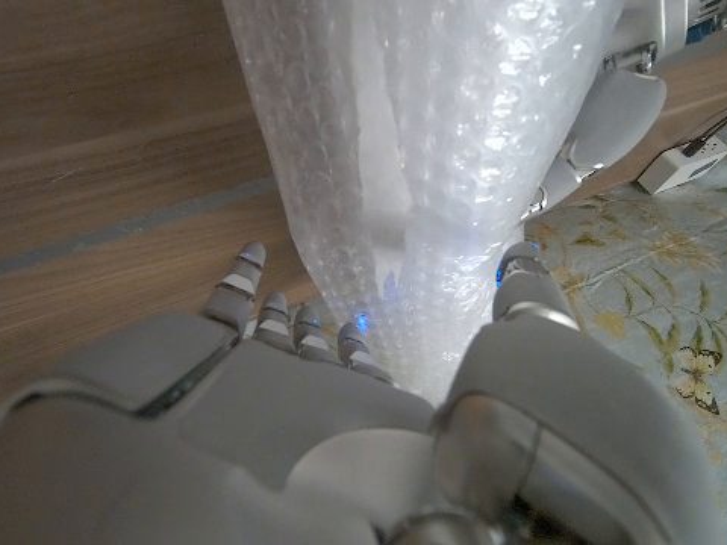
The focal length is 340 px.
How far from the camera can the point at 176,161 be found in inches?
11.84

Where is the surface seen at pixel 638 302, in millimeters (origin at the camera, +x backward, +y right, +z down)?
(-504, 412, 42)

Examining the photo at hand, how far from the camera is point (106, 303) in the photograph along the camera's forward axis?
399mm

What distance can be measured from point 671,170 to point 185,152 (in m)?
0.879

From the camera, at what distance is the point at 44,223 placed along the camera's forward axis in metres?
0.297

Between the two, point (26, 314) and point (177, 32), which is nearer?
point (177, 32)

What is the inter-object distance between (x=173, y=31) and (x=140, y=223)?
0.173 meters

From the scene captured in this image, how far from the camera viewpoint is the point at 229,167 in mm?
326

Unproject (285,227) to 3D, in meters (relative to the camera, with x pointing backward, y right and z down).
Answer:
(-0.419, -0.097, -0.050)

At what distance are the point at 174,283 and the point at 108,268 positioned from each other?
0.072m

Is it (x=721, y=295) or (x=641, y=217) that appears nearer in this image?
(x=721, y=295)

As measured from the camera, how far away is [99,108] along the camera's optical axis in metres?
0.249

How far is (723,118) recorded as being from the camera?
2.274ft

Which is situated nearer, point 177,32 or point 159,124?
point 177,32

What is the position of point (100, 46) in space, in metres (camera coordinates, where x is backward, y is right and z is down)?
(-0.223, -0.170, -0.135)

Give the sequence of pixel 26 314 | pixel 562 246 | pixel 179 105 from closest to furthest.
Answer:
pixel 179 105 < pixel 26 314 < pixel 562 246

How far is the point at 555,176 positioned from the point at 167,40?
26.6 centimetres

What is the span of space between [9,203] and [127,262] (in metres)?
0.106

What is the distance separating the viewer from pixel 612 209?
667 mm

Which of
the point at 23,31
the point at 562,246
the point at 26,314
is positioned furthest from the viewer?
the point at 562,246

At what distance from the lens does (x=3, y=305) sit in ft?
1.129

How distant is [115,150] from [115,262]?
13.5 centimetres

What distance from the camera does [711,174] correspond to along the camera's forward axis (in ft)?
2.384
